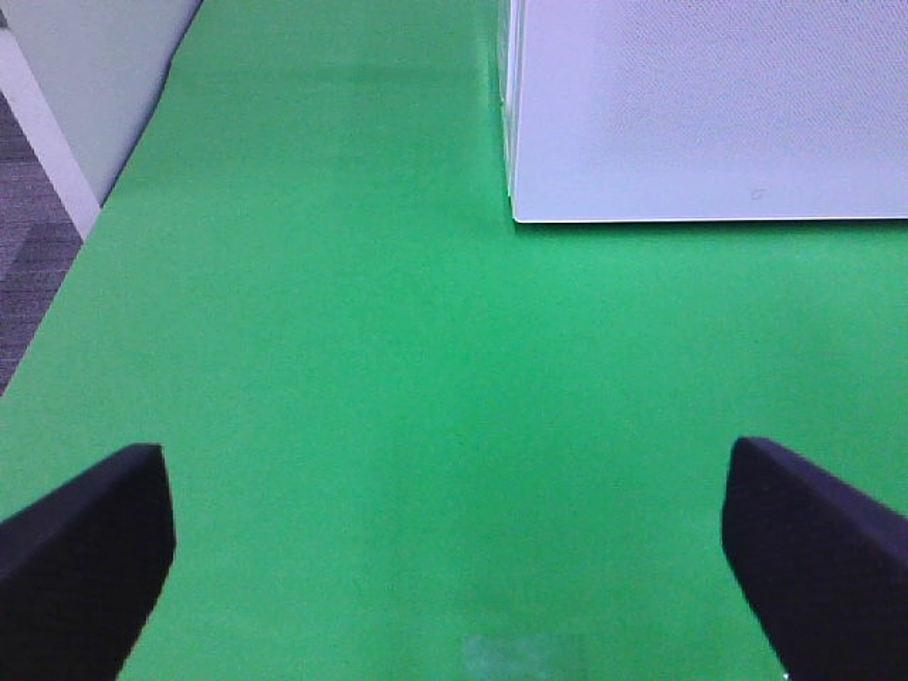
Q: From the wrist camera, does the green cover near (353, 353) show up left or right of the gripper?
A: Left.
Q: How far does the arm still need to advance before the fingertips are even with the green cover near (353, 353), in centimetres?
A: 33.1 cm.
